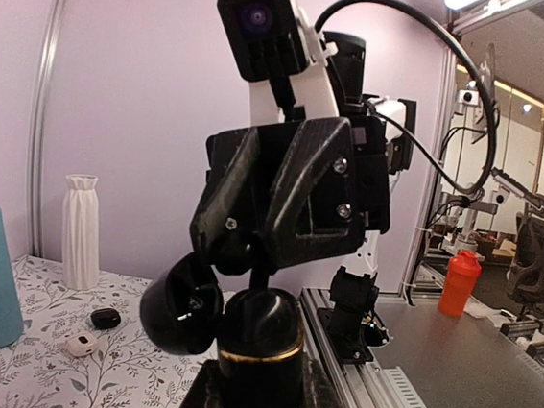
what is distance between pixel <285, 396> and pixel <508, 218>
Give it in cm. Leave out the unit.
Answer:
469.9
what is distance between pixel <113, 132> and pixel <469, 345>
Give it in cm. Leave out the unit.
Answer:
96.3
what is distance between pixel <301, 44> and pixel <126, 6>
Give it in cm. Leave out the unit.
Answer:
74.9
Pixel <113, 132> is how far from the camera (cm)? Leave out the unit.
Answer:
70.7
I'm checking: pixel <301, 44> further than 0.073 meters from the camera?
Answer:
yes
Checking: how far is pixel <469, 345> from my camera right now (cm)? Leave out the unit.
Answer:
59.8
